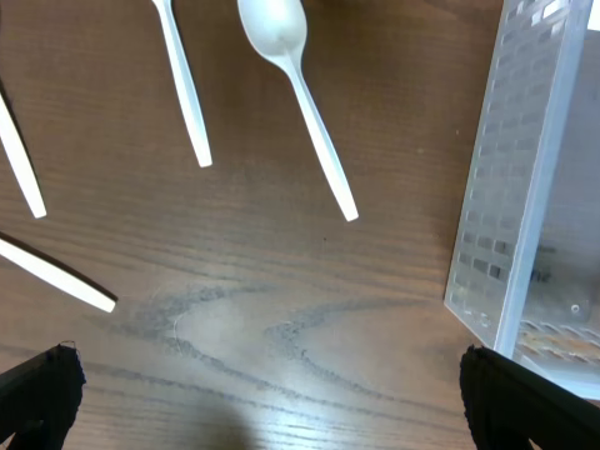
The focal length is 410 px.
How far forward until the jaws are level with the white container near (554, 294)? 15.5 centimetres.
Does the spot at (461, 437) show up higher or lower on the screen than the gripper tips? Lower.
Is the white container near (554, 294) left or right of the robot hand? Right.
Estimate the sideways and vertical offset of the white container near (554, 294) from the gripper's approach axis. Right 19.6 centimetres / down 9.0 centimetres.
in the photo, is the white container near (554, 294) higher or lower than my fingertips Higher.
